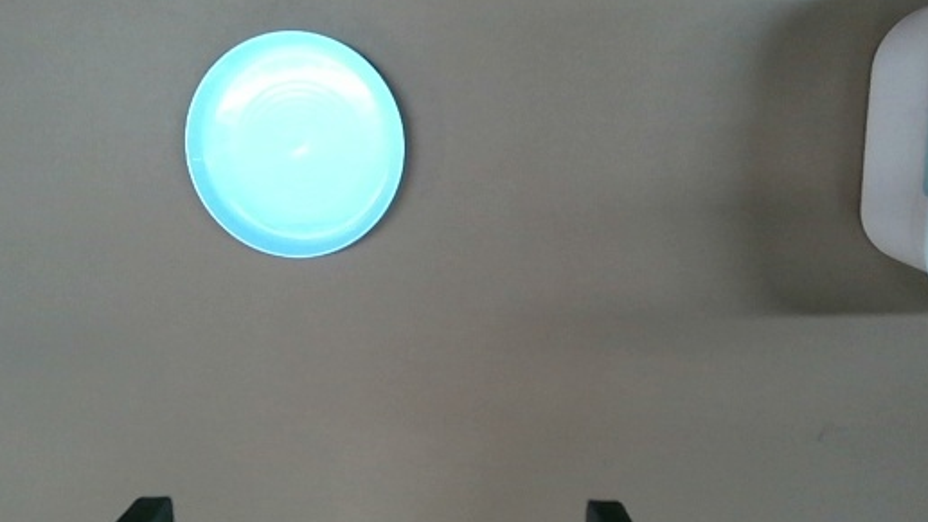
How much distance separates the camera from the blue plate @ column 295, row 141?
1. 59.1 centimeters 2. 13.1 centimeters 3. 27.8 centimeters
1
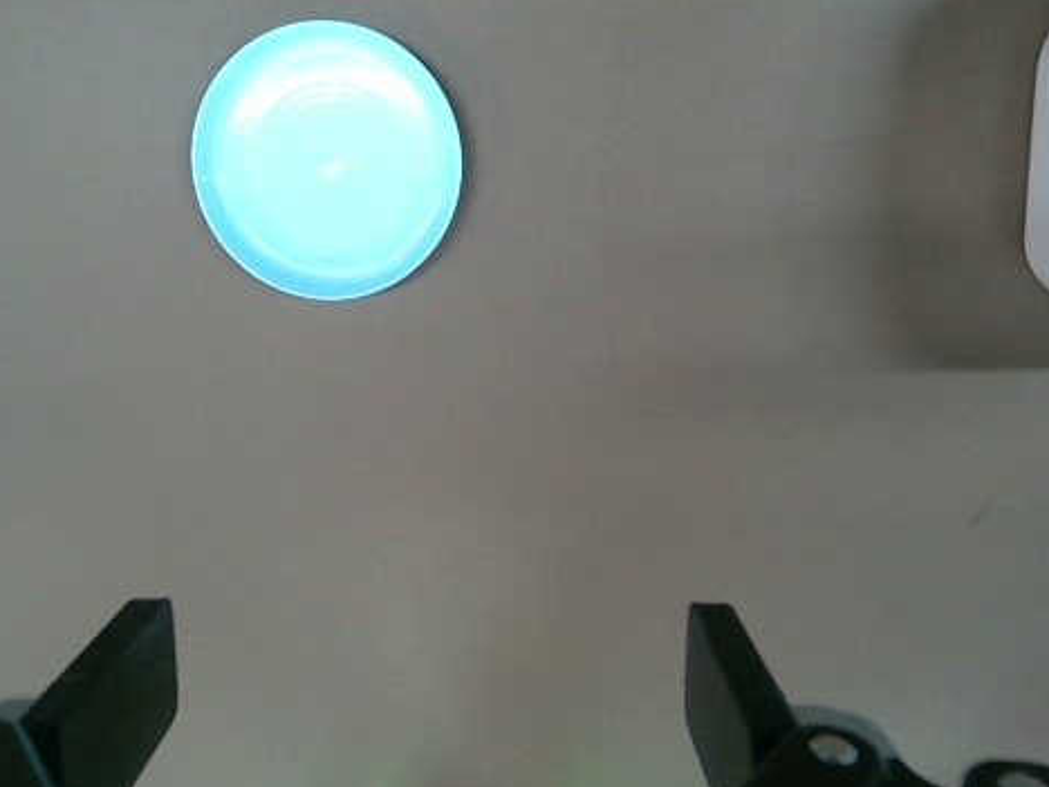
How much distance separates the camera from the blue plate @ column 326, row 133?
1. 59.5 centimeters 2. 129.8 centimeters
1
